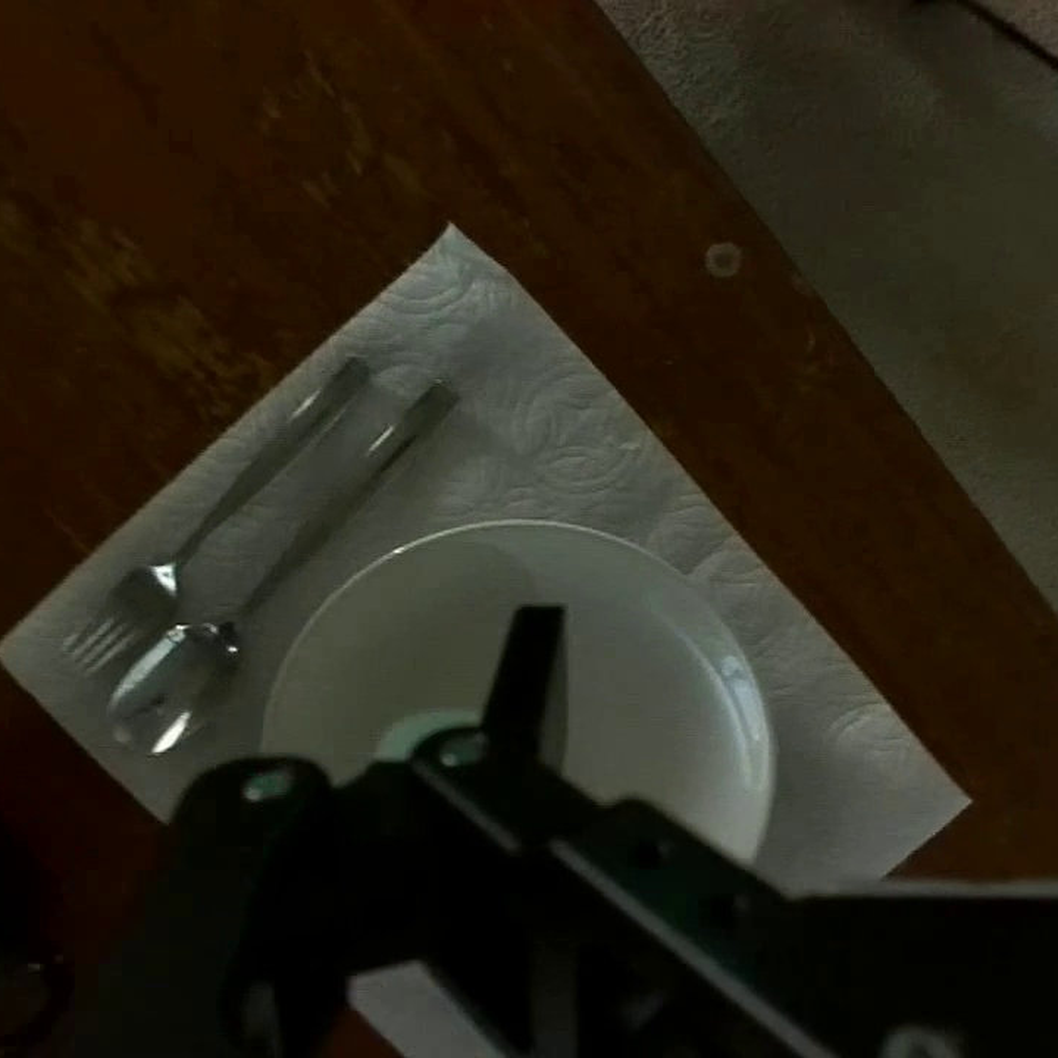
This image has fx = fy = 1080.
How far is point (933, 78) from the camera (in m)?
1.161
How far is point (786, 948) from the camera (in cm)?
7.8
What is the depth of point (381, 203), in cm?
44.7
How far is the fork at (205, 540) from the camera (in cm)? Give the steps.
Actual span ≈ 18.4 cm
Endpoints: (77, 669), (369, 377)
Apparent span = √((369 − 77)² + (669 − 377)²) = 413 px
Distance from the camera = focal length × actual span ÷ apparent span = 1080 × 18.4 ÷ 413 = 48.1 cm
